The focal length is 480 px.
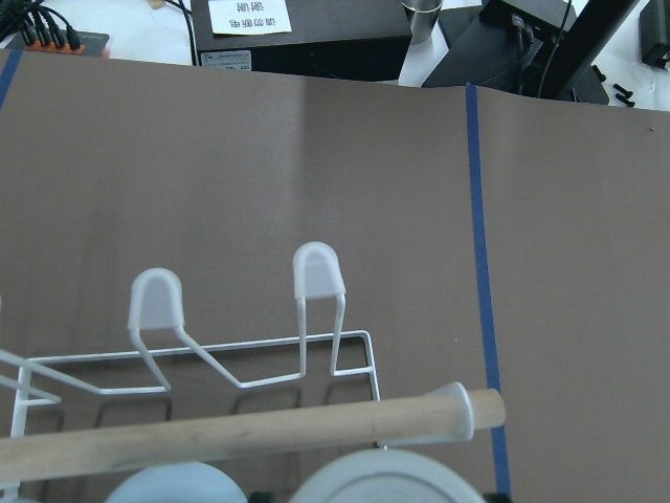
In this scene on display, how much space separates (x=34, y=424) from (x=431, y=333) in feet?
0.890

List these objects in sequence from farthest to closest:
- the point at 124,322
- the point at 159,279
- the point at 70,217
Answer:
the point at 70,217, the point at 124,322, the point at 159,279

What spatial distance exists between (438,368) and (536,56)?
0.405 m

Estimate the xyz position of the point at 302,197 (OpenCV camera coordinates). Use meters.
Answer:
(-0.028, -0.042, 0.389)

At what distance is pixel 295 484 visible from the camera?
310 mm

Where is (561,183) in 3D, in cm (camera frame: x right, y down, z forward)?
(19.6, -5.8, 42.2)

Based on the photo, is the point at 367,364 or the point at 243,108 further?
the point at 243,108

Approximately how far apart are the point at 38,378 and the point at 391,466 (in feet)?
0.862

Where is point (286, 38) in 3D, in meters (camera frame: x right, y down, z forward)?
(-0.051, -0.216, 0.493)

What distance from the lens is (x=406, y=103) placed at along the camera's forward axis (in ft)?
1.427

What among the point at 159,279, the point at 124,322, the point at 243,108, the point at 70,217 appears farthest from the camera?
the point at 243,108

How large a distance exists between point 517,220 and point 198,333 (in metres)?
0.269

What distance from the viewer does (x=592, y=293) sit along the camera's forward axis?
0.387 meters

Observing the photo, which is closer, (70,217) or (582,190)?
(70,217)

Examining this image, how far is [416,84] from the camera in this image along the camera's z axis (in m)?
0.572

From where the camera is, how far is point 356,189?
1.303 feet

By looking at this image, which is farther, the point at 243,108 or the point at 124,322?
the point at 243,108

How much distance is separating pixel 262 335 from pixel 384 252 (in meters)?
0.114

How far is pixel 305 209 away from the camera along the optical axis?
0.386 meters

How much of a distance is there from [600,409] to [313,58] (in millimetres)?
417

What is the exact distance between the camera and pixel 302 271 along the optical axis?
0.201 m

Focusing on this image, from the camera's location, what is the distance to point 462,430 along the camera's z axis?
0.546 feet

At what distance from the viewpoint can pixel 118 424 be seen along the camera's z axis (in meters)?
0.310
